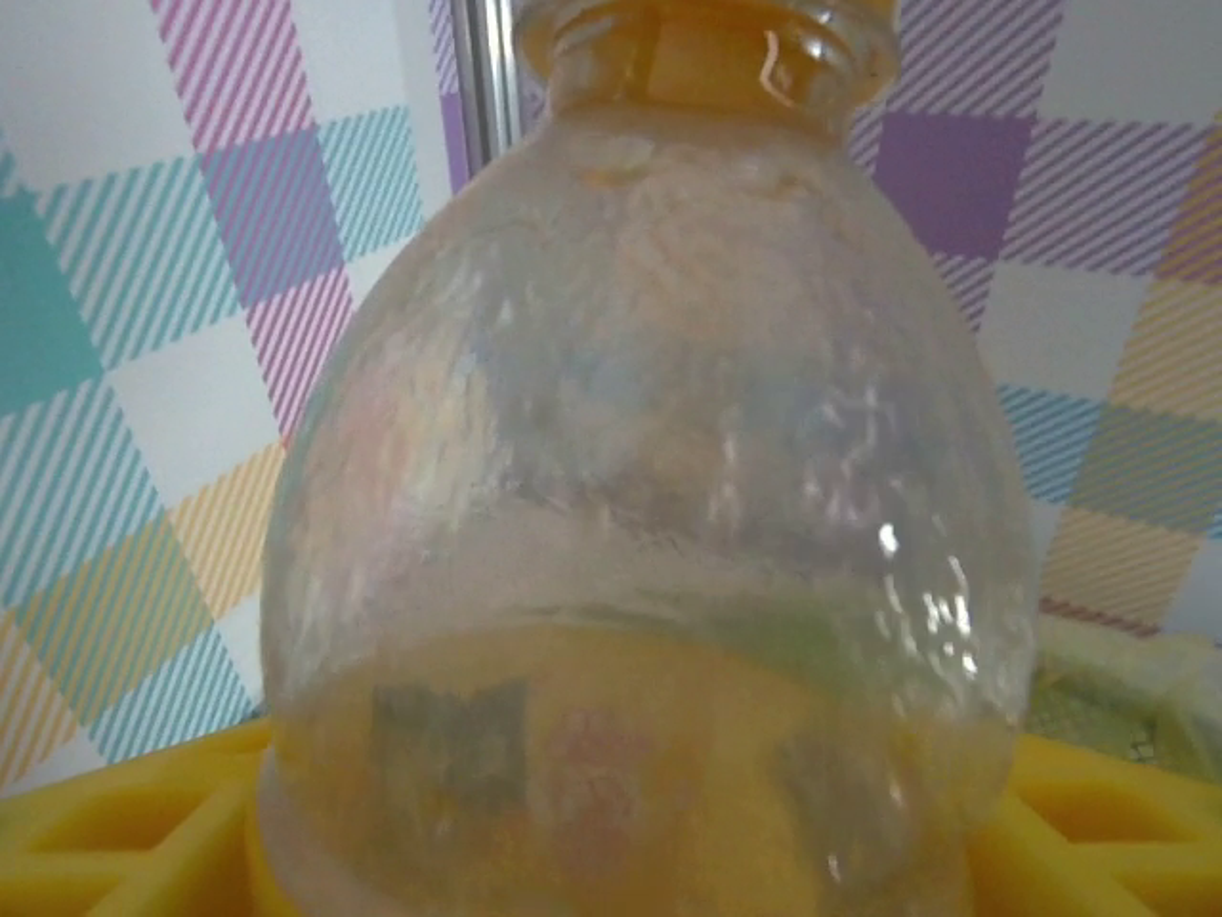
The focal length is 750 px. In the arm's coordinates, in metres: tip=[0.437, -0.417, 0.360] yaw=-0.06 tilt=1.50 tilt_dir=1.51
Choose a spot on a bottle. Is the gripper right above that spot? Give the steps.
Bottle: pixel (652, 600)
Where the gripper would land: (606, 744)
Offset right in the picture ≈ 0.004 m
Offset up in the picture ≈ -0.017 m, after correcting for the viewing angle (in raw pixels, the point is above the landing spot)
Picture right, in the arm's axes = (cos(yaw), sin(yaw)) = (cos(-0.06), sin(-0.06)) = (0.998, -0.060)
Picture up, in the arm's axes = (-sin(yaw), cos(yaw)) = (0.060, 0.998)
Move = offset right · picture right + offset up · picture up = 0.004 · (0.998, -0.060) + (-0.017) · (0.060, 0.998) = (0.003, -0.017) m
Goal = tip + move = (0.437, -0.417) + (0.003, -0.017) = (0.440, -0.434) m
Distance to move = √(0.003² + (-0.017)²) = 0.017 m
Lined up (within 0.02 m)? 0.017 < 0.02, so yes
